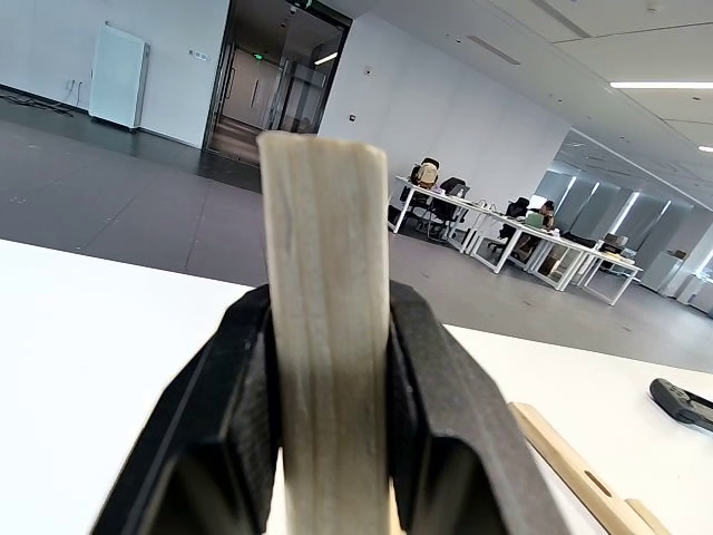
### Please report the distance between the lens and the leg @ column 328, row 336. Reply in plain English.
Estimated at 6.8cm.

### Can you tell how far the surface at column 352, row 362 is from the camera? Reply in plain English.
6.9cm, roughly.

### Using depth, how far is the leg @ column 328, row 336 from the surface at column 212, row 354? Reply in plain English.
I get 2.2cm.

